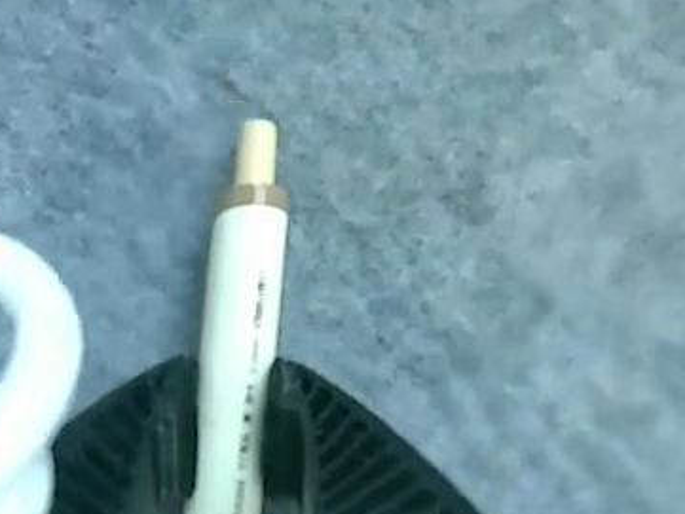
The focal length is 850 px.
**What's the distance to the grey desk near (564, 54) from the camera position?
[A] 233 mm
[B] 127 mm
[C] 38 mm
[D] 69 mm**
B

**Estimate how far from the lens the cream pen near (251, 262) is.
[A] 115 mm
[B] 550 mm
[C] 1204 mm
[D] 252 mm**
A

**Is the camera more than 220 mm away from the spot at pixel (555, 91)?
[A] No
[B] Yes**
A

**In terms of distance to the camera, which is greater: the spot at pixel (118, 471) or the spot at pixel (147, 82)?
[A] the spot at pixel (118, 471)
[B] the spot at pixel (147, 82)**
B

